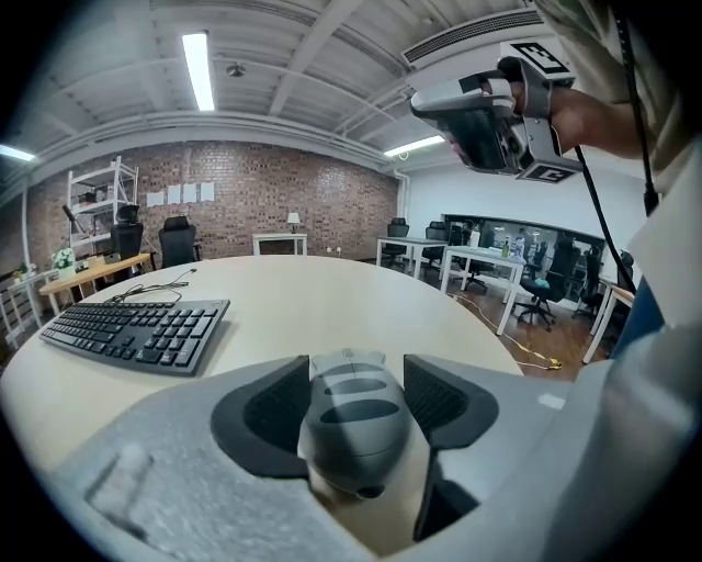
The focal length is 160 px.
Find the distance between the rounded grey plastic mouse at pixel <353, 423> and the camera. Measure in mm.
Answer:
61 mm
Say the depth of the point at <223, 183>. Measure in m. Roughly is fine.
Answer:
2.00 m
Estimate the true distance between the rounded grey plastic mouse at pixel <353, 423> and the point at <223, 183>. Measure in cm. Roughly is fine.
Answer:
322 cm
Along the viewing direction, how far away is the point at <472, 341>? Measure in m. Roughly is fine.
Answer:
0.18 m
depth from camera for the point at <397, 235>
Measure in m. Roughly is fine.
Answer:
3.60 m
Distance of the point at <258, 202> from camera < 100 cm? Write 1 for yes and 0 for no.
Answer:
0
